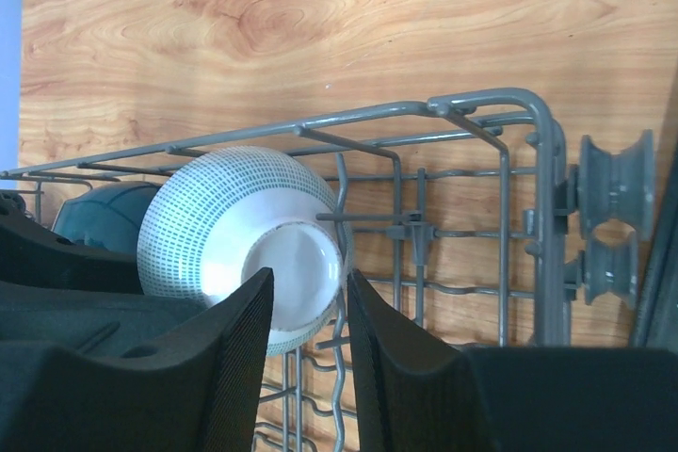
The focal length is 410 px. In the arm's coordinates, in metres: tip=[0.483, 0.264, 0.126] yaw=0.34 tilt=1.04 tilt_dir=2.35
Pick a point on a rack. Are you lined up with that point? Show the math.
Rack: pixel (605, 188)
Going straight down, the gripper lands at: (411, 263)
Error right in the image: about 0.090 m
Error up in the image: about 0.027 m
Image right, in the arm's axes = (cos(yaw), sin(yaw)) = (cos(0.34), sin(0.34)) = (0.943, 0.333)
Image up, in the arm's axes = (-sin(yaw), cos(yaw)) = (-0.333, 0.943)
Move = error right * image right + error up * image up = 0.090 * (0.943, 0.333) + 0.027 * (-0.333, 0.943) = (0.076, 0.055) m
New position = tip + move = (0.483, 0.264) + (0.076, 0.055) = (0.559, 0.319) m
Distance to move = sqrt(0.076^2 + 0.055^2) = 0.094 m
Lined up (within 0.02 m)? 0.094 >= 0.02, so no
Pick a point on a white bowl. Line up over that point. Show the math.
White bowl: pixel (231, 223)
Going straight down, the gripper lands at: (411, 263)
Error right in the image: about -0.039 m
Error up in the image: about 0.020 m
Image right, in the arm's axes = (cos(yaw), sin(yaw)) = (cos(0.34), sin(0.34)) = (0.943, 0.333)
Image up, in the arm's axes = (-sin(yaw), cos(yaw)) = (-0.333, 0.943)
Move = error right * image right + error up * image up = -0.039 * (0.943, 0.333) + 0.020 * (-0.333, 0.943) = (-0.043, 0.006) m
New position = tip + move = (0.483, 0.264) + (-0.043, 0.006) = (0.440, 0.270) m
Distance to move = sqrt((-0.043)^2 + 0.006^2) = 0.043 m
Lined up before moving (within 0.02 m)? 0.043 >= 0.02, so no
